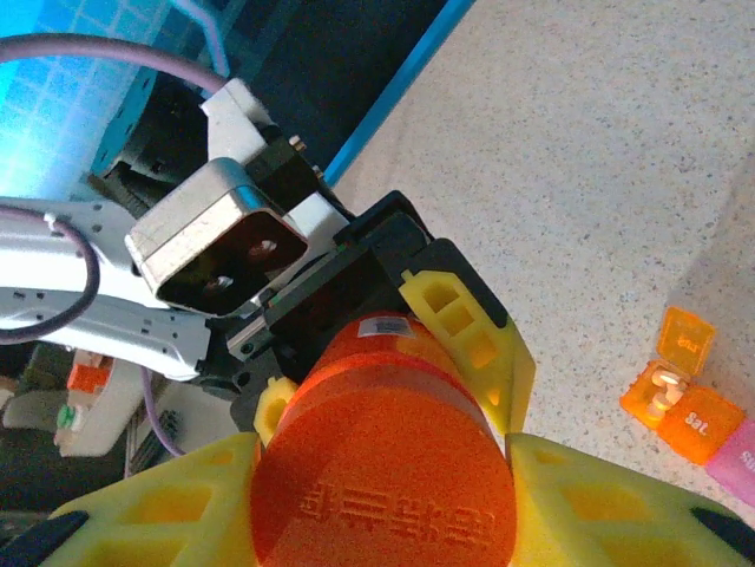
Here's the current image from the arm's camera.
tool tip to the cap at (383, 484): 1.7 cm
